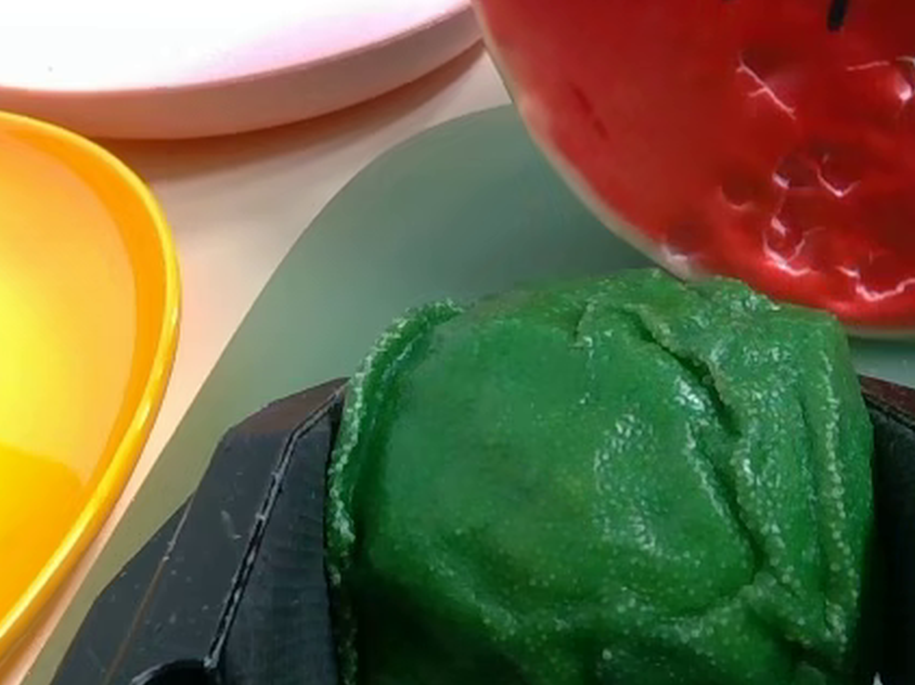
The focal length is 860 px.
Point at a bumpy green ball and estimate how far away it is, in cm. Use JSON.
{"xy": [603, 530], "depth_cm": 7.2}
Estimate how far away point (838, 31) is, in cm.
13.2
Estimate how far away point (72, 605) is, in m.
0.123
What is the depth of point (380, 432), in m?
0.084
